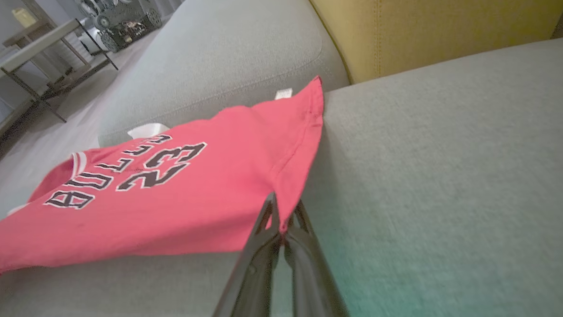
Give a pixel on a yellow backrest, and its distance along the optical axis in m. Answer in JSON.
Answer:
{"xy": [427, 22], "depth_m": 0.330}

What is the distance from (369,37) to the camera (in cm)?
37.3

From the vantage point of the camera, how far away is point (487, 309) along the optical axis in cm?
10.3

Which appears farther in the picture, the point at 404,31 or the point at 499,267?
the point at 404,31

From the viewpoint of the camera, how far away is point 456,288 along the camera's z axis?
0.112m

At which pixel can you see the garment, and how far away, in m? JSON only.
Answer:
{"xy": [175, 199], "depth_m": 0.184}

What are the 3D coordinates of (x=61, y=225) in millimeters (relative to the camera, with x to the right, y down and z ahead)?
(-185, 56, 186)

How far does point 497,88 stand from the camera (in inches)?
8.22

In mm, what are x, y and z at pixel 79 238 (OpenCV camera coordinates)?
(-151, 59, 166)

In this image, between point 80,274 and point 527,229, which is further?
point 80,274

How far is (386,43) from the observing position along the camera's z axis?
14.24 inches

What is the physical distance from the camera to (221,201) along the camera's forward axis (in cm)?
16.5

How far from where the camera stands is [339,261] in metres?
0.137

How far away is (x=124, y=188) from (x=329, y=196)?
188 mm

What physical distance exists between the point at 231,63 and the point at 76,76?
9.396 ft

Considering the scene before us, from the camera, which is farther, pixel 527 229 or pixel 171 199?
pixel 171 199

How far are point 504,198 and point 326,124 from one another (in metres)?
0.147

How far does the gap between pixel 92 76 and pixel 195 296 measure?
2.898 meters

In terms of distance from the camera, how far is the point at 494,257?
0.384 feet
